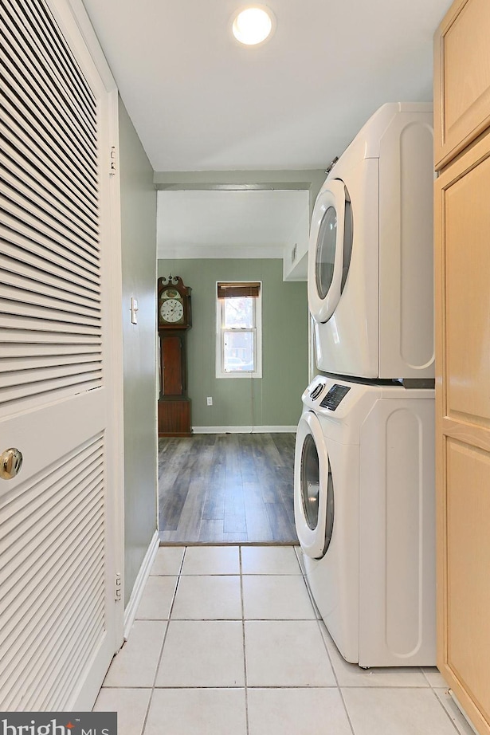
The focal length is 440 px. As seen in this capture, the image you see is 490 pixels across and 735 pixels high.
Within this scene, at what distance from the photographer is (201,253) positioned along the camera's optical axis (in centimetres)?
564

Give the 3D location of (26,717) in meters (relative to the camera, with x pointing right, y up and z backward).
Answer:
(-0.44, -0.70, -0.89)

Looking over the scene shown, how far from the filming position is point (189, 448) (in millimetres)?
4874

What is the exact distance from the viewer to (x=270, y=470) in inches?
158

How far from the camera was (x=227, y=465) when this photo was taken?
4172 mm

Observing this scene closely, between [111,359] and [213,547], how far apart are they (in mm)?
1365

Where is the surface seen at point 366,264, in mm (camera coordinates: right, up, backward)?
(393, 334, -1438)

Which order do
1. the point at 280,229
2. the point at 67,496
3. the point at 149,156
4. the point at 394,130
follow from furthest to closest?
the point at 280,229
the point at 149,156
the point at 394,130
the point at 67,496

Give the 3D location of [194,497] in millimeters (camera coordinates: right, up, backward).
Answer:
(-379, -964, -3296)

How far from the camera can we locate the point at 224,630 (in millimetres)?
1721

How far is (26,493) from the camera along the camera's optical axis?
93cm

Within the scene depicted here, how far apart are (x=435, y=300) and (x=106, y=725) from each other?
4.86 ft

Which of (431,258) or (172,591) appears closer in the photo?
(431,258)

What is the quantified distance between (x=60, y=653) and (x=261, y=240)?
15.4ft

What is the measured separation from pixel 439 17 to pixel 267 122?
0.79 m

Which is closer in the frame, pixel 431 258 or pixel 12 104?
pixel 12 104

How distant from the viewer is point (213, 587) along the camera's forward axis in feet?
6.67

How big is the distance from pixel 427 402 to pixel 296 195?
99.0 inches

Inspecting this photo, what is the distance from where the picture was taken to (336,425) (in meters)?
1.55

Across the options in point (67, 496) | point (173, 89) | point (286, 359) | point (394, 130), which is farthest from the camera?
point (286, 359)

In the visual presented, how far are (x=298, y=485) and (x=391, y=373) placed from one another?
0.83 m

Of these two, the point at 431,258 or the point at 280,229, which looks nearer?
the point at 431,258

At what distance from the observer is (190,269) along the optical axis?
5668mm
